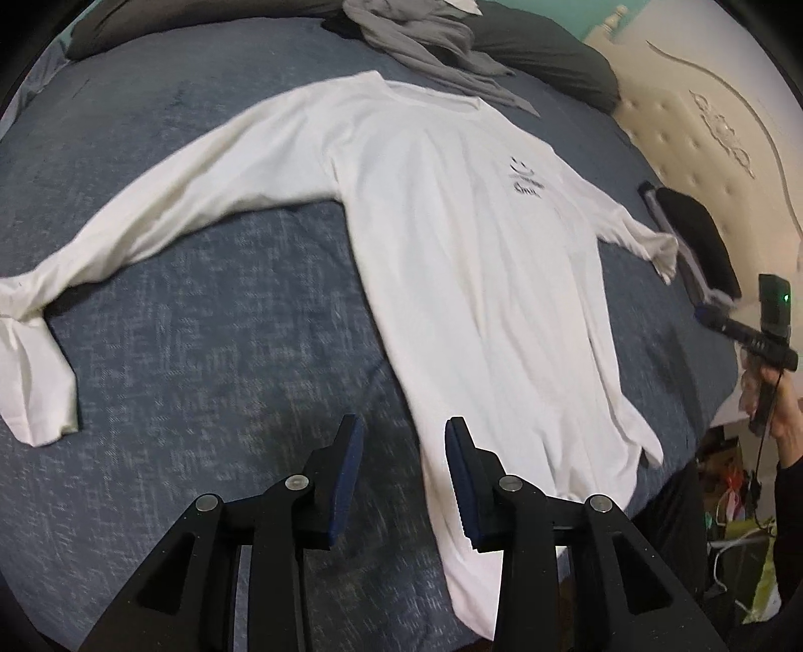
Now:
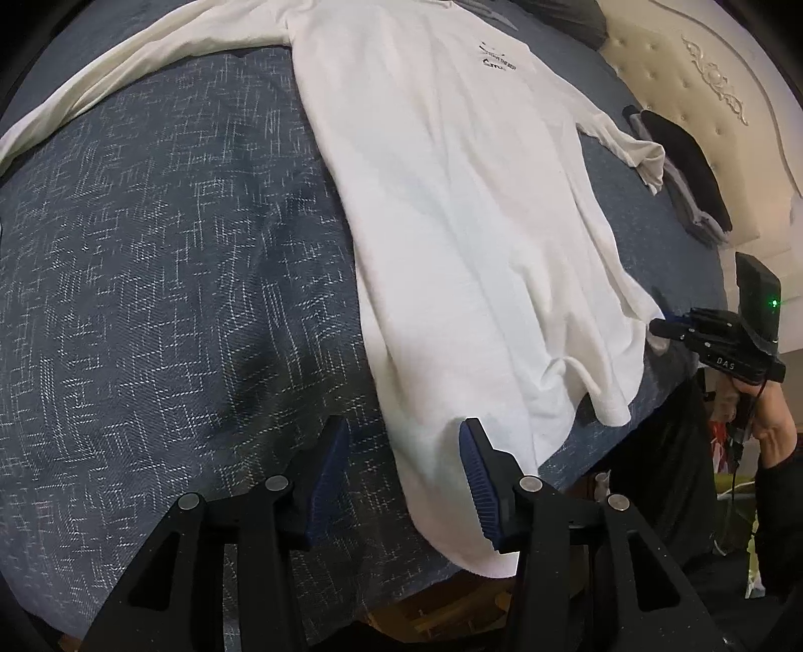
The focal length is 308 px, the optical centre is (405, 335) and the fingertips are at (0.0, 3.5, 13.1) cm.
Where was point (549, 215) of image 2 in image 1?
[566, 372]
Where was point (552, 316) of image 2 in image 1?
[561, 469]
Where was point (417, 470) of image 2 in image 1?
[458, 583]
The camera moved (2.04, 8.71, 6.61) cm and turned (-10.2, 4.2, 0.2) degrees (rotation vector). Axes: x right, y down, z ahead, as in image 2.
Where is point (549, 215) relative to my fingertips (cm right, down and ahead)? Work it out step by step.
Same point in image 1: (566, 372)
Lens distortion: too large to triangulate
Depth by eye ≈ 22.8 cm
Right of the camera ≈ 12.3 cm
Down from the camera ≈ -10.2 cm
From the fingertips = (right, down, depth) - fingertips = (12.3, -10.2, 22.8) - (0.0, 3.5, 13.1) = (12.3, -13.7, 9.7) cm
Between the fingers? no
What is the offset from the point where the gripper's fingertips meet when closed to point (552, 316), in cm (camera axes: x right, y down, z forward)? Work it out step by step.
Same point in image 1: (561, 469)
Lens distortion: too large to triangulate
Depth by eye ≈ 19.8 cm
Right of the camera ≈ 10.3 cm
Down from the camera ≈ -1.4 cm
From the fingertips = (right, down, depth) - fingertips = (10.3, -1.4, 19.8) - (0.0, 3.5, 13.1) = (10.3, -4.9, 6.7) cm
Between the fingers? no
